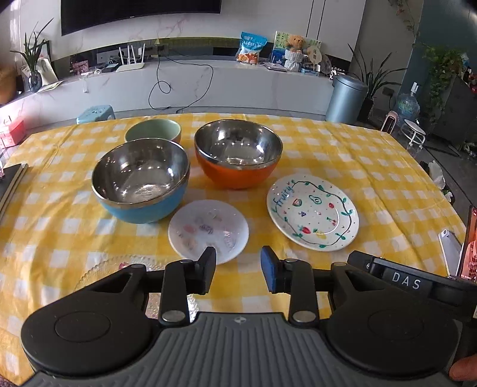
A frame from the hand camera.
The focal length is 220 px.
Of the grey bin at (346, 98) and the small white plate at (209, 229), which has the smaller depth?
The closer one is the small white plate.
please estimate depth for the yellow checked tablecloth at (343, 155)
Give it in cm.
It's about 44 cm away.
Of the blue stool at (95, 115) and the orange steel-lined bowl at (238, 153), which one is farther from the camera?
Farther: the blue stool
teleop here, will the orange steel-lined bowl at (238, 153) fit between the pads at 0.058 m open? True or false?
False
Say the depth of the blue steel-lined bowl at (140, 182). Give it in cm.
It's 27 cm away.
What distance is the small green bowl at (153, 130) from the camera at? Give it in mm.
Roughly 357 mm from the viewpoint.
